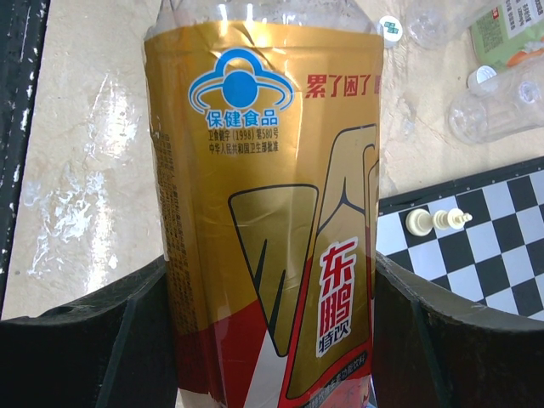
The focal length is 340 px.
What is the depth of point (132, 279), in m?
0.099
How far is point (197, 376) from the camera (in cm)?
9.7
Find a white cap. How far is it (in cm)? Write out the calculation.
Position in the image: (389, 27)
Opposite edges: (384, 17), (397, 43)
Size in pixels = √((397 - 384)² + (43 - 17)²) = 29 px
True size ≈ 3.0 cm
Depth = focal length × true size / size in pixels = 340 × 3.0 / 29 = 35.2 cm
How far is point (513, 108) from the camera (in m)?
0.301
